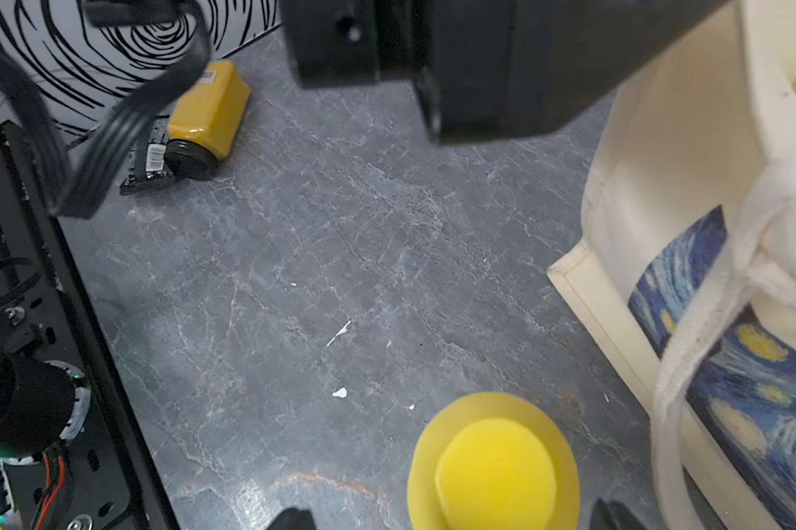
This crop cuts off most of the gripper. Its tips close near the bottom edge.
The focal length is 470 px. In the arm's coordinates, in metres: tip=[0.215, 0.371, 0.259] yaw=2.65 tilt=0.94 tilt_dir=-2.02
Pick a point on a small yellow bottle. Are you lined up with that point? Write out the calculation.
Small yellow bottle: pixel (495, 488)
Going straight down, the gripper lands at: (456, 525)
Gap right in the picture ≈ 0.009 m
Gap up in the picture ≈ 0.007 m
Picture right, in the arm's axes = (cos(yaw), sin(yaw)) = (cos(2.65), sin(2.65)) = (-0.882, 0.472)
Picture up, in the arm's axes = (-sin(yaw), cos(yaw)) = (-0.472, -0.882)
Move = gap right * picture right + gap up * picture up = 0.009 * (-0.882, 0.472) + 0.007 * (-0.472, -0.882) = (-0.011, -0.002) m
Target = tip + move = (0.215, 0.371) + (-0.011, -0.002) = (0.204, 0.369) m
Length of the move = sqrt((-0.011)^2 + (-0.002)^2) = 0.011 m
Lined up (within 0.02 m)? 0.011 < 0.02, so yes
